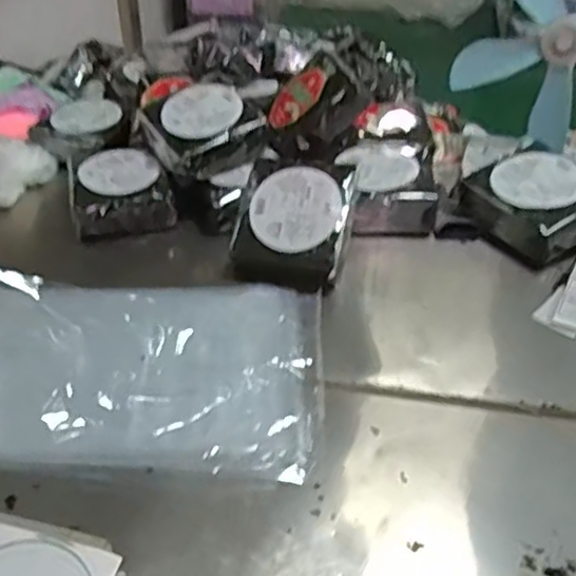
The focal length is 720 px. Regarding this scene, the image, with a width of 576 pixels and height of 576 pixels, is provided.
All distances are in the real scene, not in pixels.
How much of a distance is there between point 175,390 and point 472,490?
418 millimetres

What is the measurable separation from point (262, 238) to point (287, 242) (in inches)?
1.70

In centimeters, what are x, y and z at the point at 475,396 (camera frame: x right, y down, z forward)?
(26.1, 15.5, 104.2)

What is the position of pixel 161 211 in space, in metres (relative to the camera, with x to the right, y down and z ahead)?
(-0.235, -0.141, 1.328)

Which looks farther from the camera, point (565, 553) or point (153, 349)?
point (153, 349)

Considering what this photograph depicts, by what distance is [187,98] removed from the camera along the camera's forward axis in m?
1.380

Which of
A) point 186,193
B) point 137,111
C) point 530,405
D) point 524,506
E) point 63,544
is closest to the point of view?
point 63,544

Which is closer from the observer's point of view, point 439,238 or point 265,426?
point 265,426

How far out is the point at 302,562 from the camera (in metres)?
0.816

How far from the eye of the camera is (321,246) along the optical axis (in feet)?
3.909

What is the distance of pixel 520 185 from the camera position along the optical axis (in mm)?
1300

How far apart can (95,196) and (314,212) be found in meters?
0.411

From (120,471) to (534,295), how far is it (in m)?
0.719

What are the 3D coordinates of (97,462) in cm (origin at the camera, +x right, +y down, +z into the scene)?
(-25.1, 23.0, 91.1)

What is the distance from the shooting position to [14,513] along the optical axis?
2.778 ft

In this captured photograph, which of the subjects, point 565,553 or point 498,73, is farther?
point 498,73

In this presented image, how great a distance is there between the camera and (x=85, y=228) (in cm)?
130.5

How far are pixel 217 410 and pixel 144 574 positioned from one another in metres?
0.260

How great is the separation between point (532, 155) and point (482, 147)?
15.9cm

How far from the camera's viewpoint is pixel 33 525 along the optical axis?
2.652ft

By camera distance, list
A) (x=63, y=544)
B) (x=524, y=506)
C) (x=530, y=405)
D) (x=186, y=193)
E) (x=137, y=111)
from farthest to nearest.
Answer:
1. (x=137, y=111)
2. (x=186, y=193)
3. (x=530, y=405)
4. (x=524, y=506)
5. (x=63, y=544)

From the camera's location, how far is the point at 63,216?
4.311 ft

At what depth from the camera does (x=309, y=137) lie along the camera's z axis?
4.631ft
